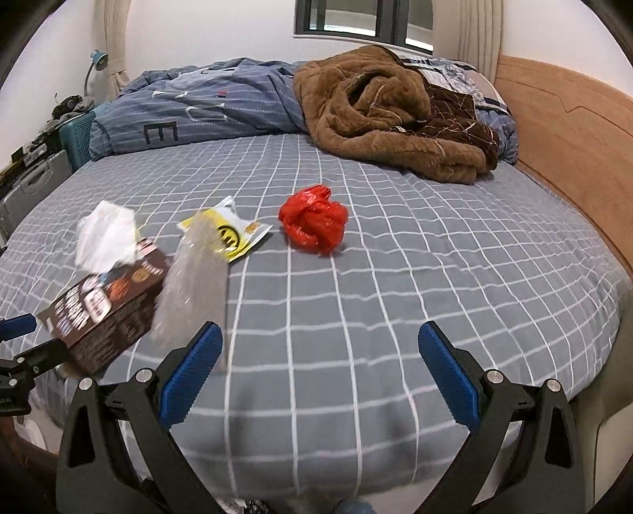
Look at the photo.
> In the real world, how wide is the red plastic bag seen at (x=313, y=220)? Use a full sentence.
To grasp the red plastic bag seen at (x=313, y=220), the gripper must open about 6.9 cm.
> Estimate how far from the lens the grey checked bed sheet seen at (x=328, y=398) is. Use a full sentence.
The grey checked bed sheet seen at (x=328, y=398) sits 16.2 cm from the camera.
> Say how far the yellow cheese-like packet seen at (x=240, y=234) is from the grey checked bed sheet seen at (x=328, y=398). Use a full sentence.
A string stretched from the yellow cheese-like packet seen at (x=240, y=234) to the grey checked bed sheet seen at (x=328, y=398) would measure 20.9 cm.
